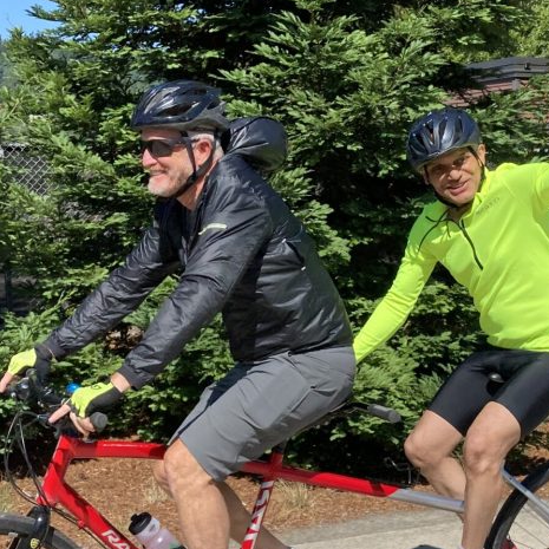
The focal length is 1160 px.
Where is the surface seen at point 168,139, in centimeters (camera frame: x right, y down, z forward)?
(-34, -43, 376)

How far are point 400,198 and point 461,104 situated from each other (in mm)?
795

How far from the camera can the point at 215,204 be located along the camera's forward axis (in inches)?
148

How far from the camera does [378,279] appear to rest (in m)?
7.19

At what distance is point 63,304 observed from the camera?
22.6 ft

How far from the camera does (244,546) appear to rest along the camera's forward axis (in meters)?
3.99

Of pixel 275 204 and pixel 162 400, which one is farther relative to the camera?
pixel 162 400

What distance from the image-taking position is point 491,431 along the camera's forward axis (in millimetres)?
4022

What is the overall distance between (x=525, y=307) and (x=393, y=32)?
307 cm

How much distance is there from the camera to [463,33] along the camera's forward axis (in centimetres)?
712

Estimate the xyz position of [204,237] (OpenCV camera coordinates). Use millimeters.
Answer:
(-217, -115, 3696)

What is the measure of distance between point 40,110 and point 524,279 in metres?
3.69

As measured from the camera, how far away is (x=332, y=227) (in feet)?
23.6

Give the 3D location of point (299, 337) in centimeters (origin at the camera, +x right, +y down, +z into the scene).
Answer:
(8, 21, 394)

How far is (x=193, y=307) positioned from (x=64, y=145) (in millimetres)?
3342

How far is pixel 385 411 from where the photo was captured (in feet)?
13.3

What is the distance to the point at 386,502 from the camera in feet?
22.7

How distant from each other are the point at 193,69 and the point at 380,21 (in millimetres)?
1204

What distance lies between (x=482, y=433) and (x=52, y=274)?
3.68 meters

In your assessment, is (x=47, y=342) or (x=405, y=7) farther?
(x=405, y=7)

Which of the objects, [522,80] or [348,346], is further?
[522,80]
